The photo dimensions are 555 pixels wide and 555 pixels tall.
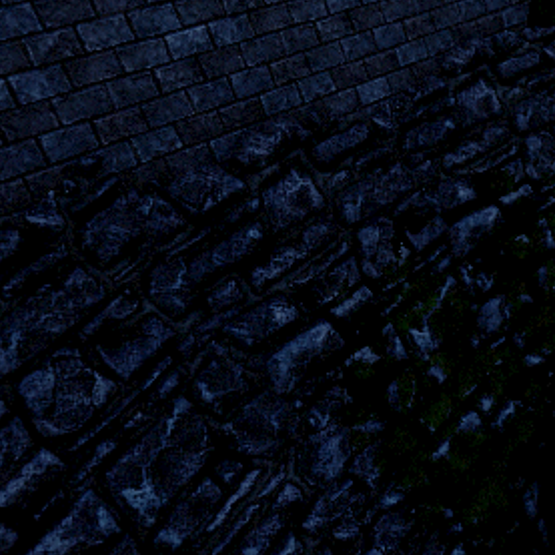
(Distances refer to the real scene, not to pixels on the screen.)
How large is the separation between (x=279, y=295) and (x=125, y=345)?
1221 millimetres

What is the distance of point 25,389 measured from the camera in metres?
4.04

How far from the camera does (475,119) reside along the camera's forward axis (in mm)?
6244

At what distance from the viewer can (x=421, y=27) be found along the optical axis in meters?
6.16

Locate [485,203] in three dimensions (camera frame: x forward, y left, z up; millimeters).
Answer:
(6216, -2023, 676)

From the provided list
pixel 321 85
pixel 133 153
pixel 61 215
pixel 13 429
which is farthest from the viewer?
pixel 321 85

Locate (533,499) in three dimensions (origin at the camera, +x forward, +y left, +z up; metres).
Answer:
(5.40, -2.33, -2.02)

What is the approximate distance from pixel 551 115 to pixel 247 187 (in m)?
3.60

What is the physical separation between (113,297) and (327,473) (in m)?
2.00

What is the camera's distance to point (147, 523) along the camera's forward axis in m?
4.09

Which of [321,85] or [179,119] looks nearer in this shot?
[179,119]

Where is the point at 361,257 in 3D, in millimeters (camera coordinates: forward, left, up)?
(5360, -714, 134)

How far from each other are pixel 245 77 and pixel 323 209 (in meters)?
1.14

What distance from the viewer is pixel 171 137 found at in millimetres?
4903

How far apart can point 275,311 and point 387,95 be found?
2335mm

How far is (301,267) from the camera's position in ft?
16.7

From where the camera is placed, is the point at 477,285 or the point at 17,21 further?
the point at 477,285

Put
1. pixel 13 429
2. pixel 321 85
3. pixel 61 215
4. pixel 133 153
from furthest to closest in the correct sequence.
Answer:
pixel 321 85
pixel 133 153
pixel 61 215
pixel 13 429

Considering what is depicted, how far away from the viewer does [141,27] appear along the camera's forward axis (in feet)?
16.0

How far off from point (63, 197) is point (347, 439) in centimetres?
265

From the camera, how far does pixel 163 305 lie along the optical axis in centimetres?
459

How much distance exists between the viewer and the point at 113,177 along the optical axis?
4624 mm
